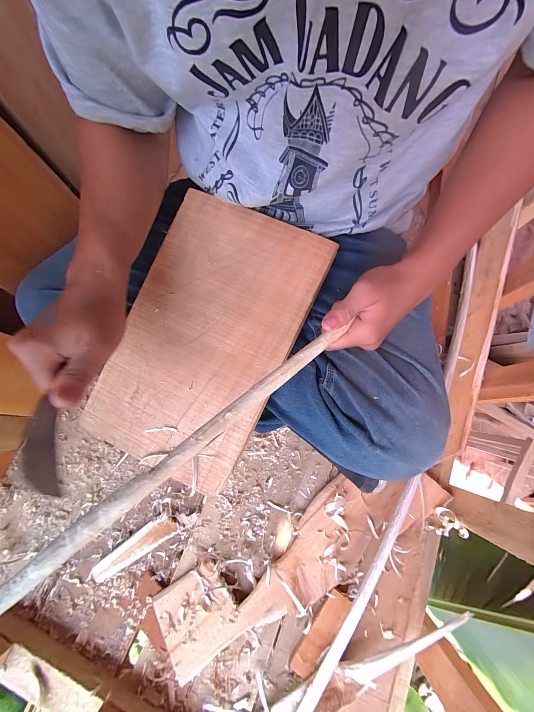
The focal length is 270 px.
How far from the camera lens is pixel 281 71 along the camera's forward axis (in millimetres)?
214

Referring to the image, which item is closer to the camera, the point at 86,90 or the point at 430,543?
the point at 86,90

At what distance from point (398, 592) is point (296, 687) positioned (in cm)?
19.5

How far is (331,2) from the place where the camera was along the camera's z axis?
0.514 ft

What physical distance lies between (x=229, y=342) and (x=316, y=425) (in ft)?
0.450

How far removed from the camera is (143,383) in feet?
1.082

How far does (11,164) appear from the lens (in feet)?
1.059

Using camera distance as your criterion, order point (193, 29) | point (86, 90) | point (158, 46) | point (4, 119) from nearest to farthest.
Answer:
point (193, 29) < point (158, 46) < point (86, 90) < point (4, 119)

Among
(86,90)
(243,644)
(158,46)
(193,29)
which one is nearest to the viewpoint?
(193,29)

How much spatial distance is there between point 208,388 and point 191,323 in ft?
0.266

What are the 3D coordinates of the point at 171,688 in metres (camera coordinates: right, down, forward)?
(-0.137, 0.475, 0.389)

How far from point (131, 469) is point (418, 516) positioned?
474mm

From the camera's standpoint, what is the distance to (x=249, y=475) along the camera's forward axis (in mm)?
467

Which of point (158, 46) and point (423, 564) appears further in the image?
point (423, 564)

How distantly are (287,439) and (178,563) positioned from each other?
0.847 feet

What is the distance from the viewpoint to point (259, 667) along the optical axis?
0.394 meters

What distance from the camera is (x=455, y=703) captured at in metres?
0.313

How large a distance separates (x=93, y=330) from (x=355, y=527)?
449mm

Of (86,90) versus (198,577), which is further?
(198,577)

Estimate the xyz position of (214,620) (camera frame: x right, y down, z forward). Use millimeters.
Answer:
(-76, 381, 393)

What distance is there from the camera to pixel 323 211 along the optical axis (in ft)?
1.050

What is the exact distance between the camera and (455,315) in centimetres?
48.8

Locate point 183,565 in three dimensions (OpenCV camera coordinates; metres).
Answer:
(-0.132, 0.331, 0.431)
